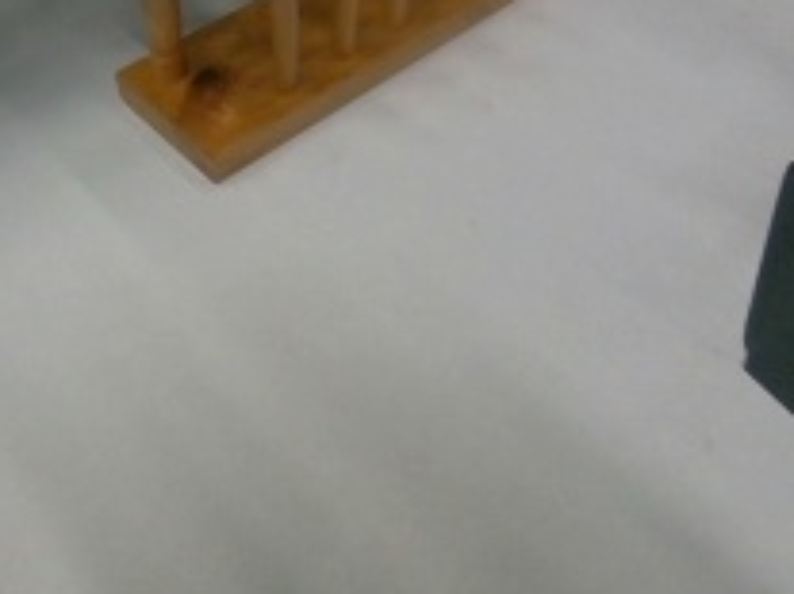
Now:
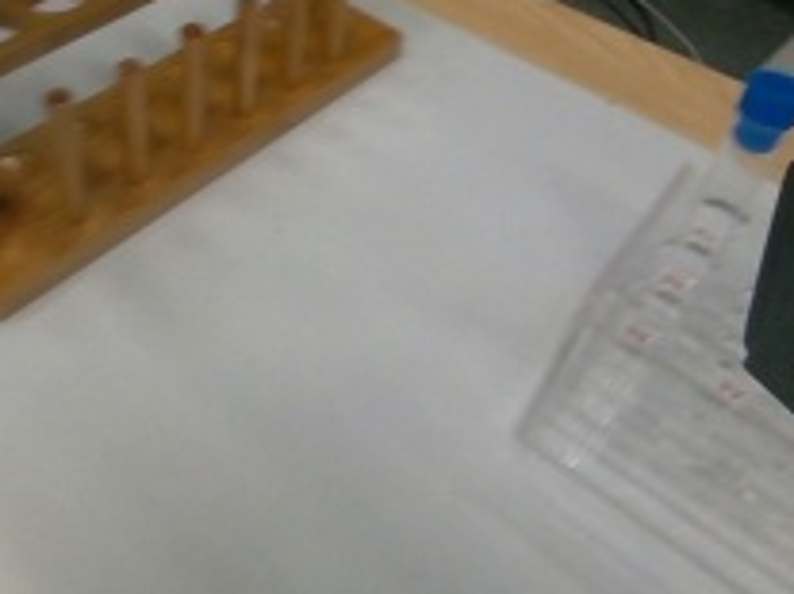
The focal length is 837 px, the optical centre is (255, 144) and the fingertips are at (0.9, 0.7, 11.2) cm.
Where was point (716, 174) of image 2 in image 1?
out of view
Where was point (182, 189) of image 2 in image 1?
[387, 67]
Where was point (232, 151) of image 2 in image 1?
[434, 32]
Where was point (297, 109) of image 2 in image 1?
out of view
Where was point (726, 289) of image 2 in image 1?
out of view
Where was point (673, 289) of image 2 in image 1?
out of view
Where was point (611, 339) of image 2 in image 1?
out of view
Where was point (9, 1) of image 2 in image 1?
out of view
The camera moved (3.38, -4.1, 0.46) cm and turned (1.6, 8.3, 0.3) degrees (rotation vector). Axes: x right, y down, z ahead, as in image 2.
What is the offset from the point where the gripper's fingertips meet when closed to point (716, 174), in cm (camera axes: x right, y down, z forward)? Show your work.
In image 1: out of view, so can't triangulate
Estimated depth ≈ 25.0 cm
Right of the camera = (x - centre x) × depth / focal length = (716 - 255) × 25.0 / 837 = 13.8 cm
Down from the camera = (y - centre y) × depth / focal length = (174 - 144) × 25.0 / 837 = 0.9 cm
From the fingertips = (right, down, depth) - fingertips = (13.8, 0.9, 25.0) - (0.9, 0.7, 11.2) = (12.9, 0.2, 13.8) cm
Between the fingers? no
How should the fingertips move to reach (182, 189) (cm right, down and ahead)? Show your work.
In image 1: (387, 67)
Lens distortion: small
Corrected for the turn = (387, 67) rotated by (-1.6, -8.3, -0.3) degrees = (264, 91)
Shift in y = 91 - 189 = -98 px
Pixels from centre = 91 - 144 = -53 px
Depth = (focal length × move down - pixels from centre × move ahead) / shift = (837 × (-4.1) - (-53) × 0.46) / (-98) = (-3431.7 - (-24.38)) / (-98) = -3407.32 / (-98) = 34.8 cm
Right of the camera = (x - centre x) × depth / focal length = (182 - 255) × 34.8 / 837 = -3.0 cm
Down from the camera = (y - centre y) × depth / focal length = (189 - 144) × 34.8 / 837 = 1.9 cm
From the fingertips = (right, down, depth) - fingertips = (-3.0, 1.9, 34.8) - (0.9, 0.7, 11.2) = (-3.9, 1.2, 23.6) cm
Between the fingers? no
